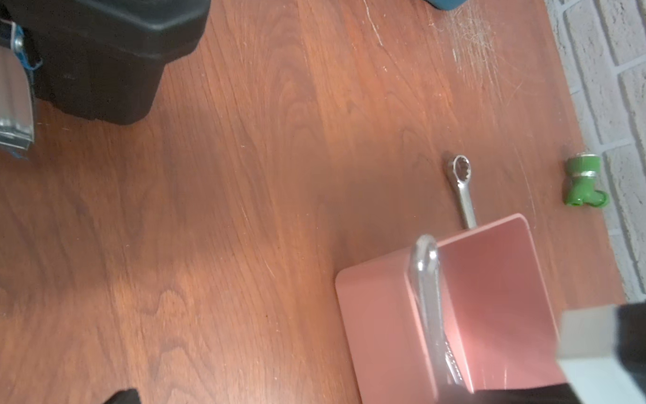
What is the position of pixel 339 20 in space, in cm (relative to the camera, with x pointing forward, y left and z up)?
(32.3, -1.5, 16.8)

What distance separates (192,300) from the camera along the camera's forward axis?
194 millimetres

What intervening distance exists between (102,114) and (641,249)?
2.757ft

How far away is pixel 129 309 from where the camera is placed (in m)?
0.174

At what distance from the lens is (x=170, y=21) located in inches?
4.18

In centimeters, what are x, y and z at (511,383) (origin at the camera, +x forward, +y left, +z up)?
(30.0, -17.0, -15.6)

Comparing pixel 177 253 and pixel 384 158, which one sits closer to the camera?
pixel 177 253

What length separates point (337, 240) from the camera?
269 millimetres

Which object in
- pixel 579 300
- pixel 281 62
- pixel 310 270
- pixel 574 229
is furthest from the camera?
pixel 574 229

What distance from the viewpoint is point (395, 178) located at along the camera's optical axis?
0.325m

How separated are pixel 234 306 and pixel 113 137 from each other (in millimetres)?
128

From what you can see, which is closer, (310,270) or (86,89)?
(86,89)

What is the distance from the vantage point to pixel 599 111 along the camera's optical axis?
0.645 meters

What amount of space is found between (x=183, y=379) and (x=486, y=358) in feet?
0.908

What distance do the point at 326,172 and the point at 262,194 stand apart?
0.066 meters

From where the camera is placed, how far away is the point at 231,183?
0.225m

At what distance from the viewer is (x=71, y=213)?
0.166 meters

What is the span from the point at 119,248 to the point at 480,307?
310 millimetres

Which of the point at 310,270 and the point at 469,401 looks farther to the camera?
the point at 310,270

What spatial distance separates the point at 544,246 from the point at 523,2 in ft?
1.329

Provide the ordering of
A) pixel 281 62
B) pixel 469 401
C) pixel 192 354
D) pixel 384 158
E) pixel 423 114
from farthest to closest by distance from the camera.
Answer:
1. pixel 423 114
2. pixel 384 158
3. pixel 281 62
4. pixel 192 354
5. pixel 469 401

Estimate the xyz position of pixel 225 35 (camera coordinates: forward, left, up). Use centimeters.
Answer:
(24.6, 7.7, 12.3)

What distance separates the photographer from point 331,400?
0.776ft
